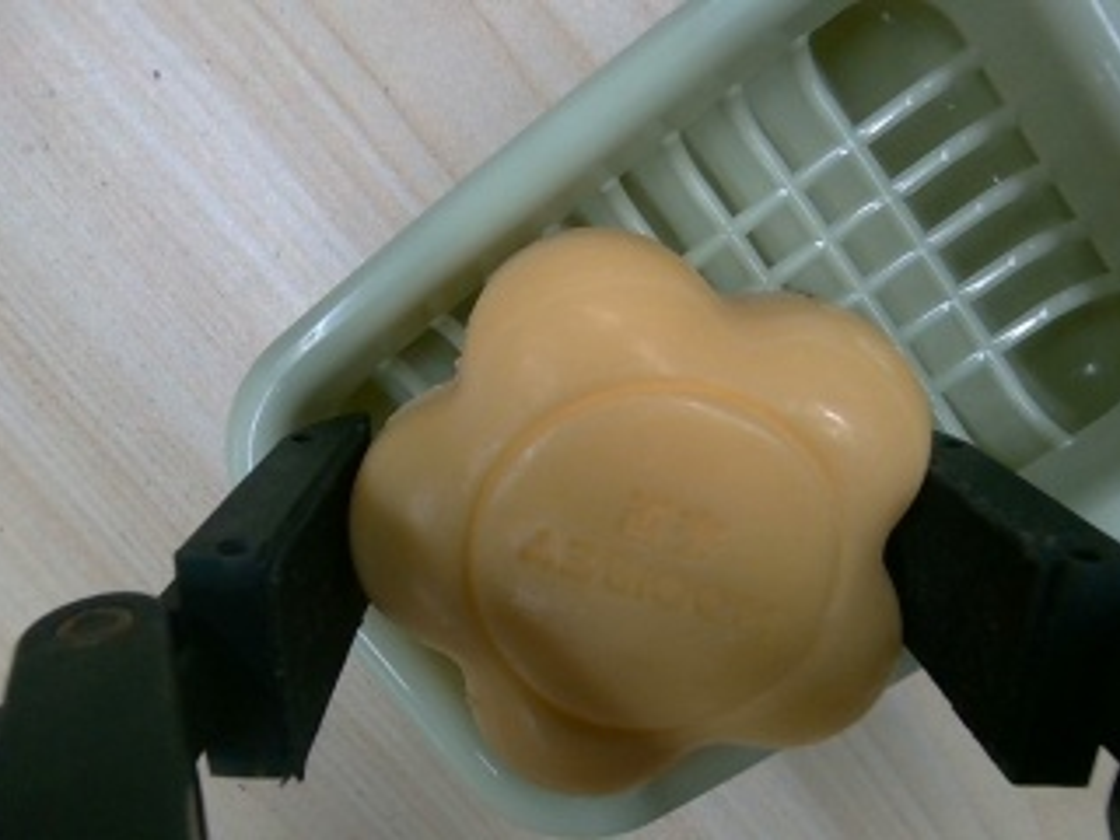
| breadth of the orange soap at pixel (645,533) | 6.0 centimetres |
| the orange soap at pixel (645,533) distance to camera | 7.2 centimetres |
